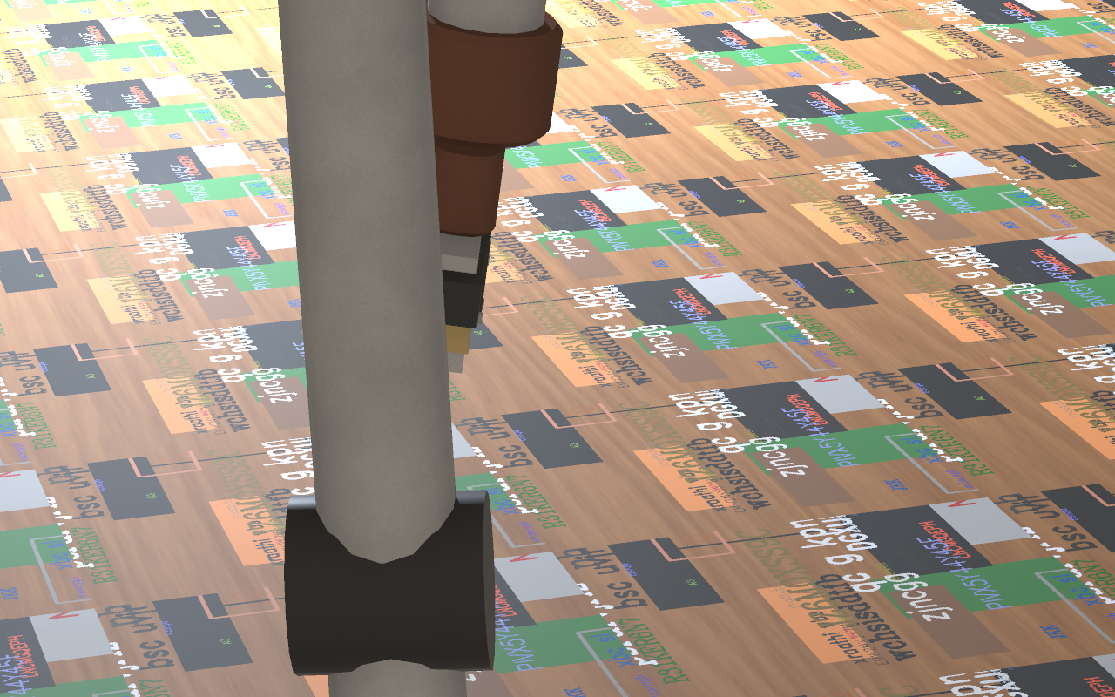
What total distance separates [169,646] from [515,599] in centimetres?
14.3

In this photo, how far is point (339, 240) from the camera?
1268mm

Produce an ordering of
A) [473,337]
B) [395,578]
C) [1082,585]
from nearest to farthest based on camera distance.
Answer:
[395,578] → [1082,585] → [473,337]

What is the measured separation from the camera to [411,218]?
126.9cm

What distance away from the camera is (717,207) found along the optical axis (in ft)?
7.534

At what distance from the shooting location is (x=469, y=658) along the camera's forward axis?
4.325ft

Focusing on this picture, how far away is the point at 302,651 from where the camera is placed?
4.314 ft

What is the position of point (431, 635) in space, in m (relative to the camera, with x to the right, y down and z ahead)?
(-0.039, 0.090, 1.311)

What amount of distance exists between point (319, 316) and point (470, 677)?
0.374 meters

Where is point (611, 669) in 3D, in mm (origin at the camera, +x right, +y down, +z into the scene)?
(21, 125, 1630)

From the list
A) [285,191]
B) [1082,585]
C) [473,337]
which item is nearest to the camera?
[1082,585]

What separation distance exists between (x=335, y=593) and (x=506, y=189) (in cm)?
106.1

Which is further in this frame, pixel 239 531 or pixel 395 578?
pixel 239 531

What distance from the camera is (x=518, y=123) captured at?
1.567 m

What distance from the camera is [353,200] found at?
49.65 inches

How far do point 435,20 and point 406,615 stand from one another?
328 millimetres

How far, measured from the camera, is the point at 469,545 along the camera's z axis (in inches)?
51.51

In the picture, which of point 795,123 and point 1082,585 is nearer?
point 1082,585

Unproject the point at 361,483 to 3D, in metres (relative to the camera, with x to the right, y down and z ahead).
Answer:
(-0.061, 0.042, 1.299)

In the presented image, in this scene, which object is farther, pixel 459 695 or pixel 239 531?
pixel 239 531

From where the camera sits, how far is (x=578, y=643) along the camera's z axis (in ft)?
5.445

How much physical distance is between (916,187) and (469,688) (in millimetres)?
772

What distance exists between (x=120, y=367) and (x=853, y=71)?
2.298ft
